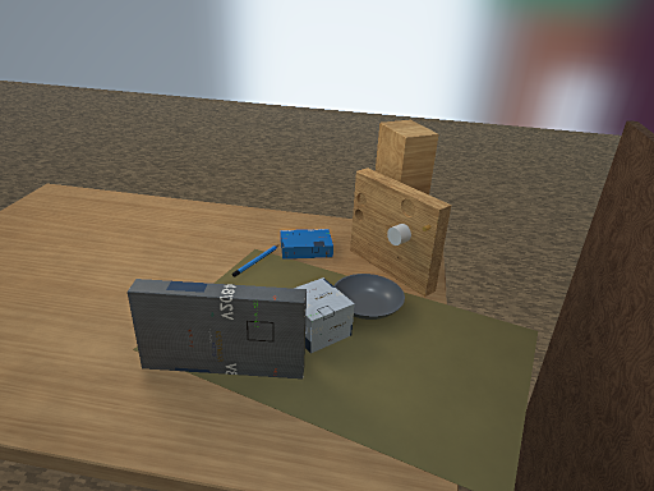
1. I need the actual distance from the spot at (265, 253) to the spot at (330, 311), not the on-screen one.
~27.8 centimeters
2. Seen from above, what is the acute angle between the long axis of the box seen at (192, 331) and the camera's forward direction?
~89 degrees
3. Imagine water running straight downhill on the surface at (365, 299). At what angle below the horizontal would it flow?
~1 degree
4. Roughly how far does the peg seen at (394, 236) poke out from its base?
~2.4 centimeters
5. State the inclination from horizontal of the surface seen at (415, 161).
~90 degrees
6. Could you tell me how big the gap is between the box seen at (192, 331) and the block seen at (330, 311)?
~2.5 centimeters
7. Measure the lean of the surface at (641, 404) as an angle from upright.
~0 degrees
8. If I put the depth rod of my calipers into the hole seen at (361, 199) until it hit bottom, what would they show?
~0.7 centimeters
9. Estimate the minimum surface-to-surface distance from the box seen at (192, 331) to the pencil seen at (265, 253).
~20.9 centimeters
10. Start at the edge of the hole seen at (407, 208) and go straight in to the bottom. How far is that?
~0.6 centimeters
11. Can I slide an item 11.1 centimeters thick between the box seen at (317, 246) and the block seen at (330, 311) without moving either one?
yep
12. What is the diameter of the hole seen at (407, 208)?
~3.2 centimeters
